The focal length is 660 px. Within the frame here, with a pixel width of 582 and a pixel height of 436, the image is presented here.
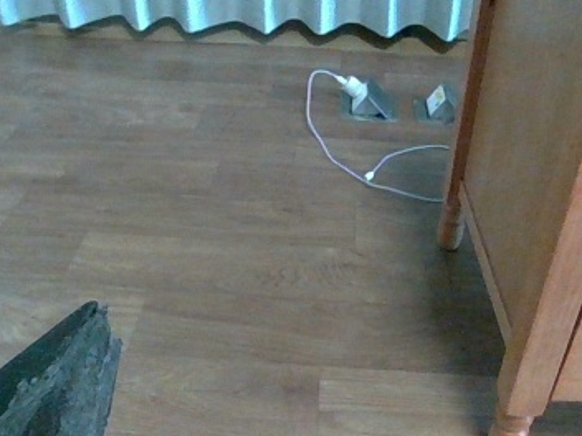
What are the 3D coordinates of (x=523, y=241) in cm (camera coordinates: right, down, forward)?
(21.9, 2.2, 61.6)

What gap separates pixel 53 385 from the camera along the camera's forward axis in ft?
0.272

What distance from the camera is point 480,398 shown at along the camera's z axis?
780mm

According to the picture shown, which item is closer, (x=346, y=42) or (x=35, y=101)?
(x=35, y=101)

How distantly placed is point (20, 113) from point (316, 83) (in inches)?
25.64

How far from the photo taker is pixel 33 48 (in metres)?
1.712

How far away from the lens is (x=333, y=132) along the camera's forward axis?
133.4 cm

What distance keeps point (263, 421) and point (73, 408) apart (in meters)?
0.700

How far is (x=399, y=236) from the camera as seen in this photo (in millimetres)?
1047

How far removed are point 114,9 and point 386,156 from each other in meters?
0.905

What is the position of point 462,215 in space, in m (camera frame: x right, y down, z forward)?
(0.256, -0.004, 0.980)

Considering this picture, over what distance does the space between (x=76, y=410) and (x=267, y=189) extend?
1073 mm

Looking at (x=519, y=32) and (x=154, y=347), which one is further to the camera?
(x=154, y=347)

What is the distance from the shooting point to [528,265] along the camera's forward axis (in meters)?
0.593

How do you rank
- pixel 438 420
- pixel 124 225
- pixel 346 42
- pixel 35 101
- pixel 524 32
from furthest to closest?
pixel 346 42, pixel 35 101, pixel 124 225, pixel 438 420, pixel 524 32

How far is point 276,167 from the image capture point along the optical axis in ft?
4.001

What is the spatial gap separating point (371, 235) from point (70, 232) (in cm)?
47.7

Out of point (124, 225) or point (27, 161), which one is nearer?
point (124, 225)

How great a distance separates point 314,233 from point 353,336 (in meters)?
0.231

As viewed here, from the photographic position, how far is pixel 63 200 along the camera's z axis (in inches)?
44.39

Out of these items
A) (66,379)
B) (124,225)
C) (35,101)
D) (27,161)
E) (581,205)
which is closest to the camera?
(66,379)

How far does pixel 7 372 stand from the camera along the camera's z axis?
0.081 meters

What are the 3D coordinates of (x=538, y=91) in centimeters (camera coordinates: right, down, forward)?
(21.9, -11.2, 57.4)
